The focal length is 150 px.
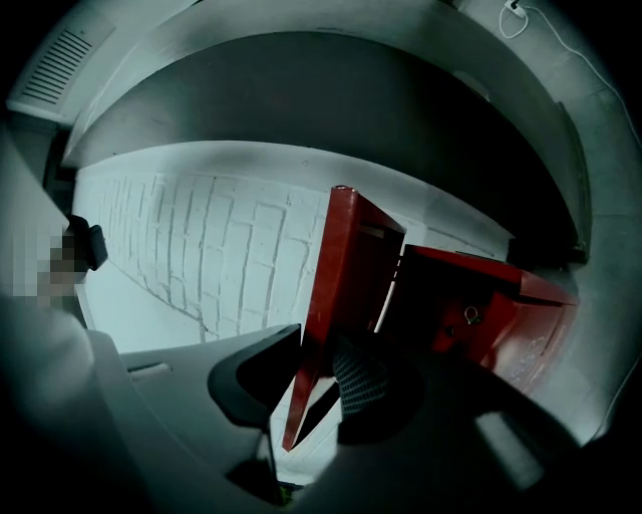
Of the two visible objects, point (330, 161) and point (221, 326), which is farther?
point (221, 326)

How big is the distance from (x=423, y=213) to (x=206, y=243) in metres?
0.49

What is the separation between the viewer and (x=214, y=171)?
0.28m

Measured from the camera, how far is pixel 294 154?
10.40 inches

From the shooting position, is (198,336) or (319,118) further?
(198,336)

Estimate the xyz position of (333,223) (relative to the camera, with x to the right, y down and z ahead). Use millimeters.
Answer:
(7, -19, 89)

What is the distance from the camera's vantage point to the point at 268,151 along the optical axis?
266 mm

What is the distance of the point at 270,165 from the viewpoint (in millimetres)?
276

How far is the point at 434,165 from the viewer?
193 millimetres

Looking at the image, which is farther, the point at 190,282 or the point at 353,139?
the point at 190,282

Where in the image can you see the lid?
(345,270)

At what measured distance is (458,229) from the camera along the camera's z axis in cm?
27.6

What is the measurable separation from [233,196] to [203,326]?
369 mm

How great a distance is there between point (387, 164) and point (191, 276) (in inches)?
20.62

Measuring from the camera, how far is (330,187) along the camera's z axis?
0.28m

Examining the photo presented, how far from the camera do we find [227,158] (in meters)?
0.28

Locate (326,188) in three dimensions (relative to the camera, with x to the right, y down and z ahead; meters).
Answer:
(0.010, -0.131, 0.283)

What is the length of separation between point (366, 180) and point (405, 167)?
77 mm
